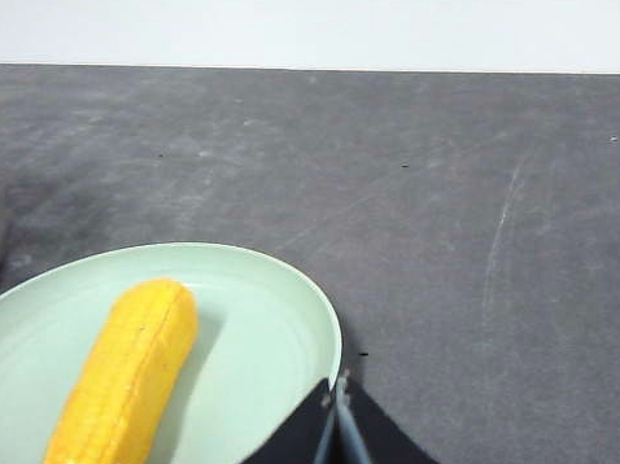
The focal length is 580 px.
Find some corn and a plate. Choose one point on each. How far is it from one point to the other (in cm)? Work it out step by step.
Corn: pixel (126, 385), depth ≈ 24.9 cm
Plate: pixel (263, 322), depth ≈ 33.1 cm
Gap across the image ≈ 5.2 cm
Depth gap = 33.1 − 24.9 = 8.2 cm
Straight-line distance = √(gap across the image² + depth gap²) = √(5.2² + 8.2²) = 9.7 cm
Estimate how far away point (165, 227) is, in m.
0.44
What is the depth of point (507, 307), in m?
0.35
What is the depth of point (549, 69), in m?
0.72
